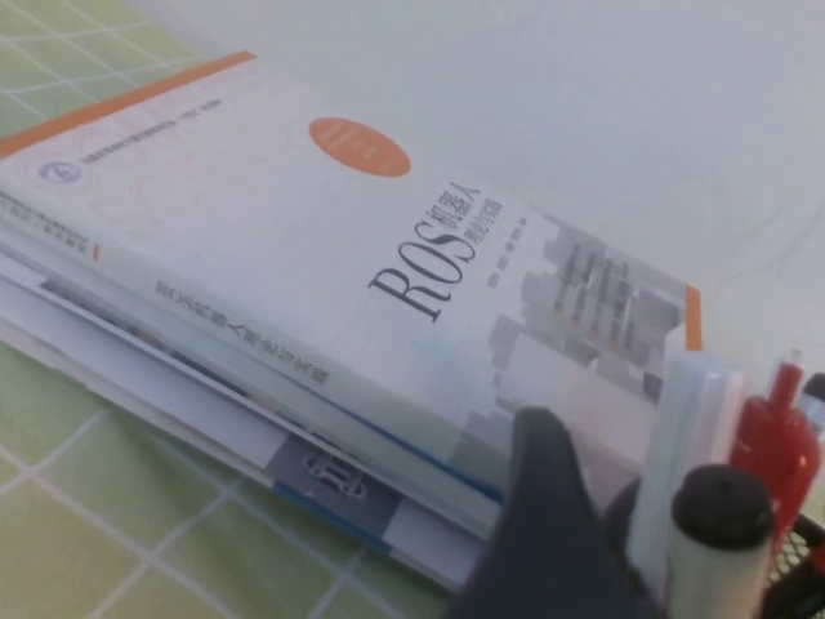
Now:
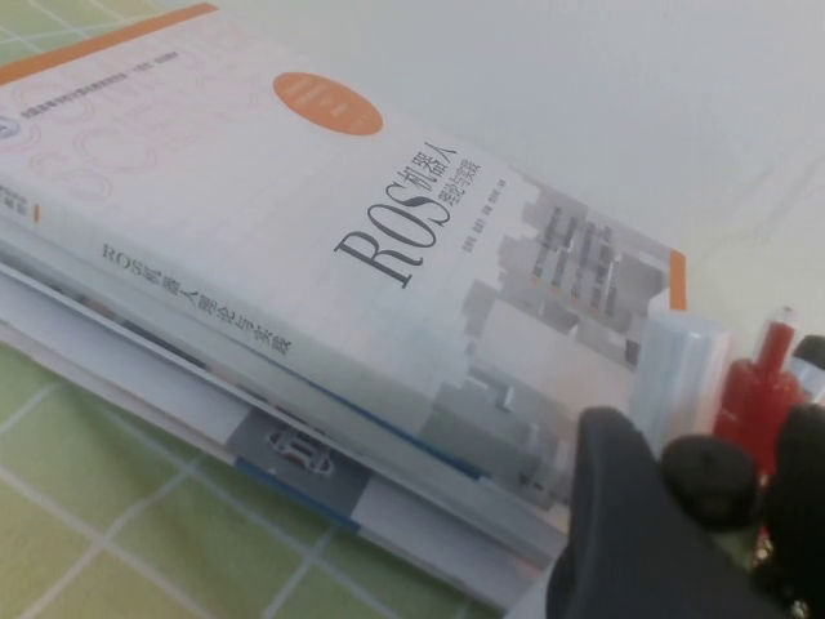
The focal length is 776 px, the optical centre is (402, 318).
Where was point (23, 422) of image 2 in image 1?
[78, 445]
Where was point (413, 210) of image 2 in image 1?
[440, 248]
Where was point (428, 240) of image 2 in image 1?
[455, 276]
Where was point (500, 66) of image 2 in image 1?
[521, 109]
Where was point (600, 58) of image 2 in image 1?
[617, 102]
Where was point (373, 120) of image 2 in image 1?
[401, 162]
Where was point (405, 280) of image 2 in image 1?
[435, 315]
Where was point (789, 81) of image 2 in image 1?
[801, 125]
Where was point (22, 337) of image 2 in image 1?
[78, 365]
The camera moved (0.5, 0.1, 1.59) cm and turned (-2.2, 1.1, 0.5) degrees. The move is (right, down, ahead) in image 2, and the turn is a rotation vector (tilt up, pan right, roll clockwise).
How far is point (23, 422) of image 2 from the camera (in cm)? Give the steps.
Same point in image 1: (78, 445)
Lens distortion: small
With the camera's turn undone = (78, 445) rotated by (2.2, -1.1, -0.5) degrees = (63, 418)
Shift in x = 63 - 23 = 40 px
Pixels from centre = 63 - 402 = -339 px
Depth = (focal length * move right - pixels from centre * move ahead) / shift = (776 * 0.5 - (-339) * 1.59) / 40 = (388 - (-539.01)) / 40 = 927.01 / 40 = 23.2 cm
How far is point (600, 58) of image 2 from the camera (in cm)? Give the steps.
Same point in image 1: (617, 102)
Lens distortion: small
With the camera's turn undone = (617, 102) rotated by (2.2, -1.1, -0.5) degrees = (601, 69)
Shift in y = 69 - 58 = 11 px
Pixels from centre = 69 - 318 = -249 px
Depth = (focal length * move down - pixels from centre * move ahead) / shift = (776 * 0.1 - (-249) * 1.59) / 11 = (77.6 - (-395.91)) / 11 = 473.51 / 11 = 43.0 cm
